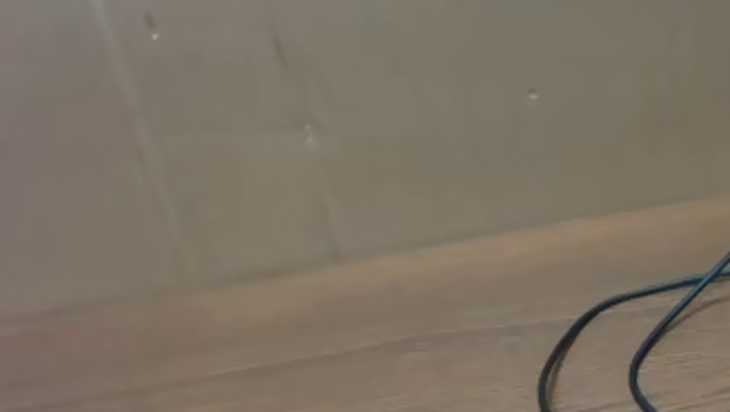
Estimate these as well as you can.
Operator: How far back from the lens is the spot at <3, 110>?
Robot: Roughly 68.2 cm
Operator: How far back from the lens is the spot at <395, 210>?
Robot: Roughly 64.8 cm
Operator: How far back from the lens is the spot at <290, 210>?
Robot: Roughly 66.6 cm
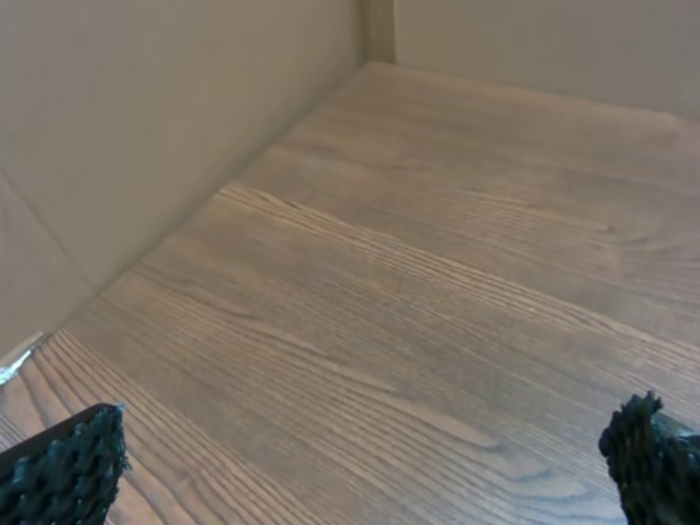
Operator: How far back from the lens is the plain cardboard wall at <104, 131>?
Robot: Roughly 50.3 cm
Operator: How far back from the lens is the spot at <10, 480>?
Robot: Roughly 6.5 cm
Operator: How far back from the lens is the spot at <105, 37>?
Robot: Roughly 47.2 cm
